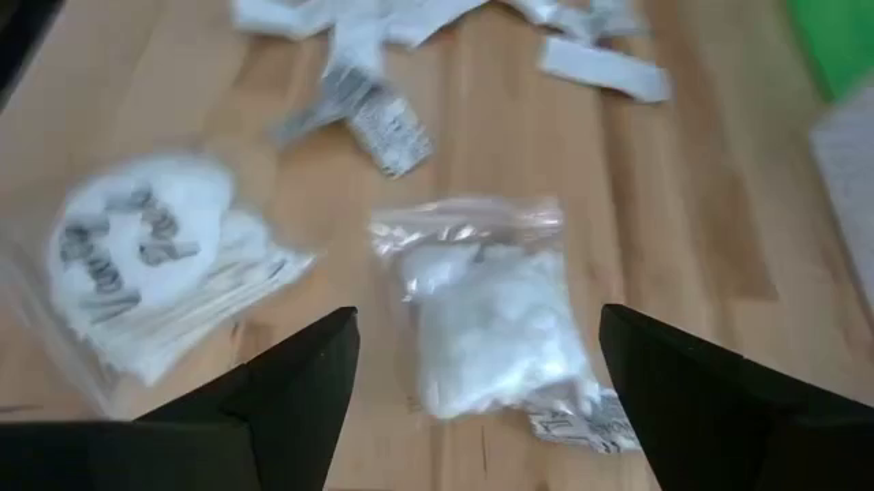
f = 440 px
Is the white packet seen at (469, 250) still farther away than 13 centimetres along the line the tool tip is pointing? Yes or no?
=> no
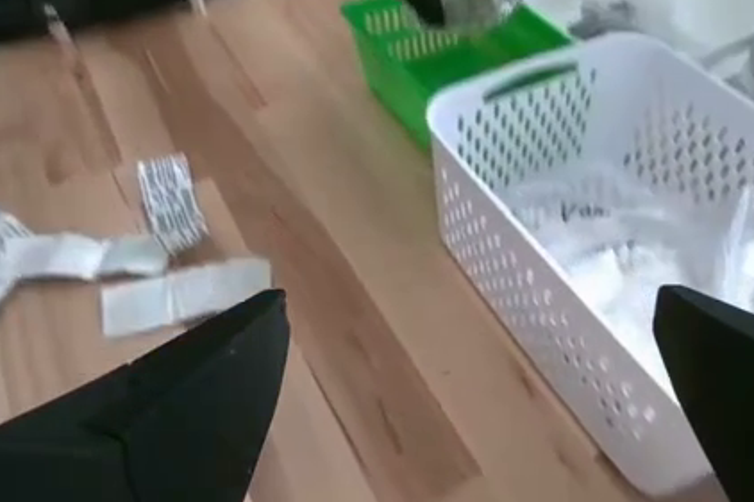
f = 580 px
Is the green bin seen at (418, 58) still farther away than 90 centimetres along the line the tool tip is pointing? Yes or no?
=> no
